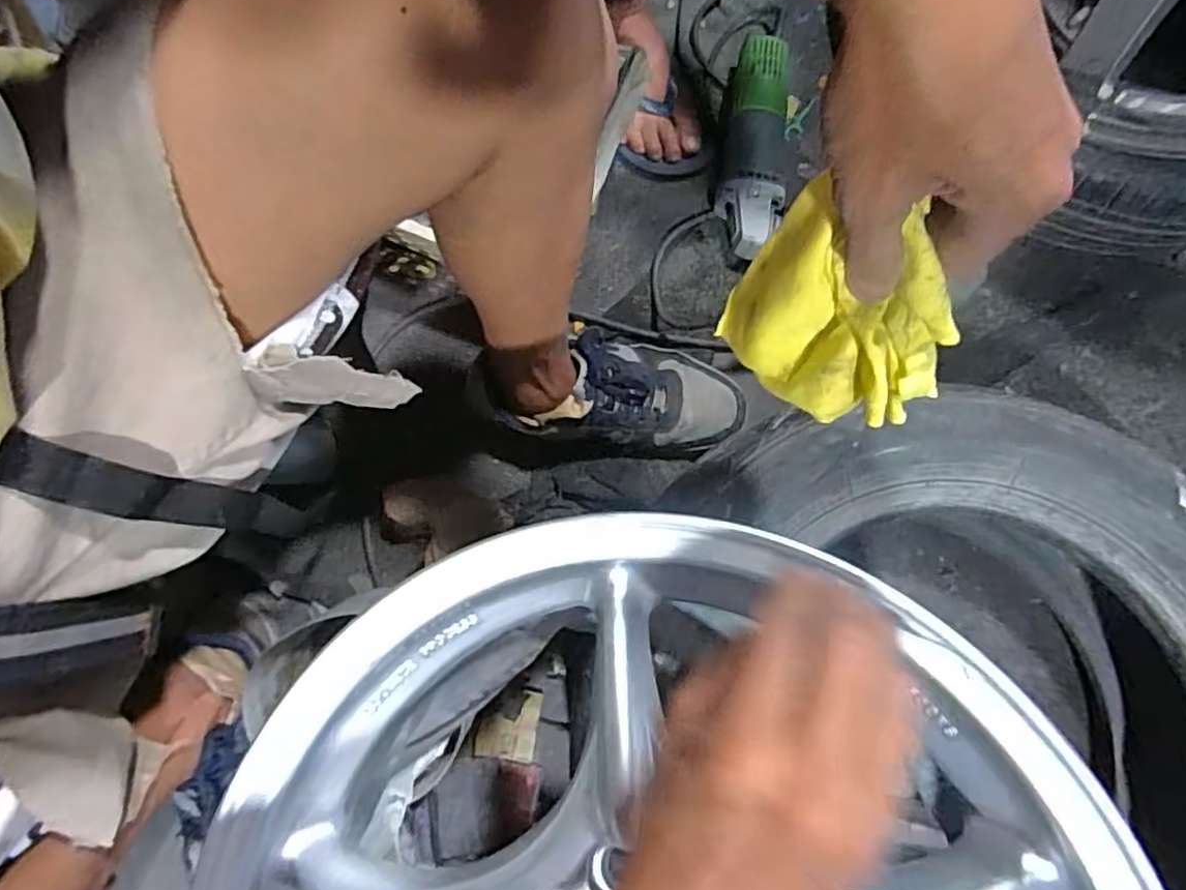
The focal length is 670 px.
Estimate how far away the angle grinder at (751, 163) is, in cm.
71.9
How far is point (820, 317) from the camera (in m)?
0.268
